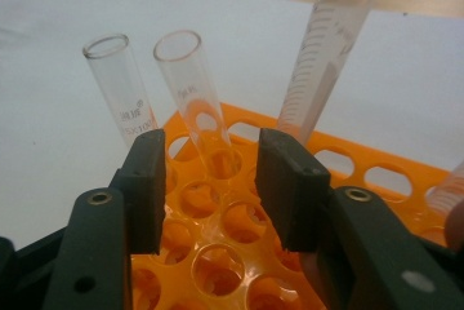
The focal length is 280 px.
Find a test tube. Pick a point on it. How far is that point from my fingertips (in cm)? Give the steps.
Where the fingertips would meet: pixel (213, 171), depth ~ 11.2 cm
Test tube: pixel (107, 52), depth ~ 8.8 cm
Ahead = object depth - fingertip depth = 8.8 - 11.2 = -2.4 cm
Right of the fingertips ~ -3.5 cm
Down from the fingertips ~ -3.9 cm
Total distance = sqrt(ahead**2 + right**2 + down**2) = sqrt((-2.4)**2 + (-3.5)**2 + (-3.9)**2) = 5.8 cm
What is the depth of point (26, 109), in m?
0.268
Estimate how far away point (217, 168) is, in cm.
13.3
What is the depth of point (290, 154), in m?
0.084
